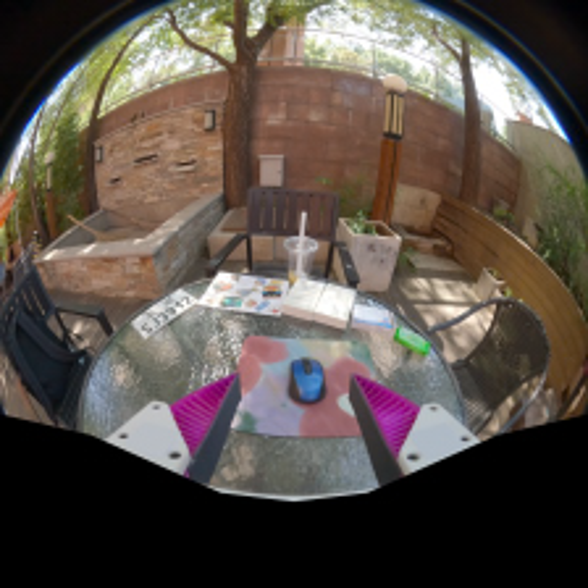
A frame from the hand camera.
Operator: Report the depth value at the surface at (156, 339). Answer in inches. Return JSON.
Robot: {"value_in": 16.7}
Operator: Report the depth value at the surface at (261, 153). Answer in inches. Return JSON.
Robot: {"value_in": 108.7}
Operator: Report the depth value at the surface at (460, 316). Answer in inches. Return JSON.
Robot: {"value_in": 28.3}
Operator: Report the depth value at the surface at (413, 371). Answer in inches. Return JSON.
Robot: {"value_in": 15.6}
Operator: Report the depth value at the surface at (195, 122). Answer in inches. Return JSON.
Robot: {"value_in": 87.3}
Operator: Report the depth value at the surface at (255, 250). Answer in inches. Return JSON.
Robot: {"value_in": 89.8}
